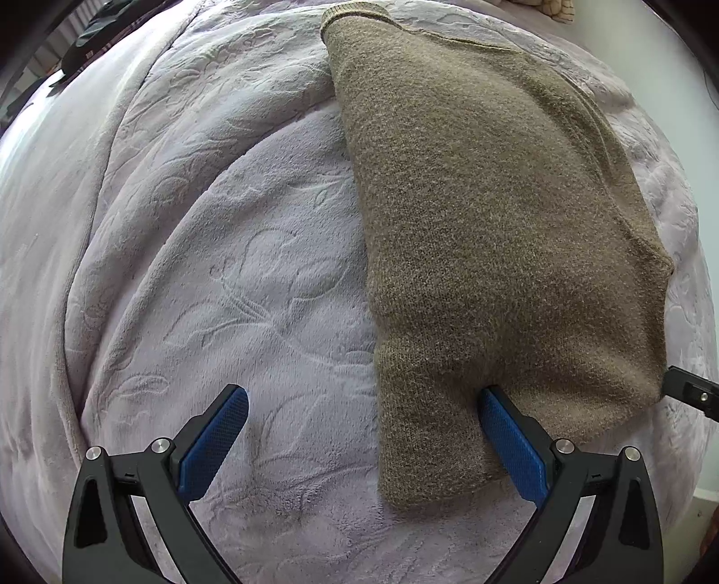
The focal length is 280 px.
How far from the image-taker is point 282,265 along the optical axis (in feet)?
0.45

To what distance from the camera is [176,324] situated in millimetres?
129

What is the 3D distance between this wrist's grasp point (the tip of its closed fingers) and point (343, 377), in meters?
0.009

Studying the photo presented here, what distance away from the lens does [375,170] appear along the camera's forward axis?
0.12 meters

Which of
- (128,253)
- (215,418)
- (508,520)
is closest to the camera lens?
(215,418)

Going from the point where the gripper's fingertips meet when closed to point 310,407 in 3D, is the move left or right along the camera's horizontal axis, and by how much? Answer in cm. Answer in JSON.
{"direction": "left", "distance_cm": 2.4}

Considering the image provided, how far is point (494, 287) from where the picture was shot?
0.352 ft

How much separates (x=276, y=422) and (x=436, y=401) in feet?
0.25

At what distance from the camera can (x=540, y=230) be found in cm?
11.4

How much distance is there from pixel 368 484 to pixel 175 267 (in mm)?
160

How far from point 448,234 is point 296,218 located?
8.1cm

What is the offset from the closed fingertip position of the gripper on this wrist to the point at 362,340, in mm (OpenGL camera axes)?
(0, 18, -2)

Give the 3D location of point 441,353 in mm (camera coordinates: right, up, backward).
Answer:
(33, -20, -109)

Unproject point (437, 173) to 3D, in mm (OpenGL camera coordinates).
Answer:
(35, 61, -114)

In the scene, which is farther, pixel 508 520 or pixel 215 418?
pixel 508 520

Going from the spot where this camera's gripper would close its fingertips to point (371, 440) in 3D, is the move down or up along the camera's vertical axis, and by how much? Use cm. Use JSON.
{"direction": "down", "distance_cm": 3.2}

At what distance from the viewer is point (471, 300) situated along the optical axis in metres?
0.11

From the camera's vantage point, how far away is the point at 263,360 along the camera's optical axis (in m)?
0.13

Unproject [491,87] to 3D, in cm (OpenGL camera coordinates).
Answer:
(8.4, 14.1, -12.3)

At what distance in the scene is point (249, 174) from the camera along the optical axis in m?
0.14

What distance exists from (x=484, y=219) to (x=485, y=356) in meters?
0.06

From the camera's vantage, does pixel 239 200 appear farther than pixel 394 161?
Yes

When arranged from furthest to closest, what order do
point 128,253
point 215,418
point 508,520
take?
point 128,253 > point 508,520 > point 215,418

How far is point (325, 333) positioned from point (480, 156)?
0.391ft

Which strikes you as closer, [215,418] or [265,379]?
[215,418]

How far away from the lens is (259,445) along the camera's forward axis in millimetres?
119

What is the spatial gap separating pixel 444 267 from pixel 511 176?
2.65 inches
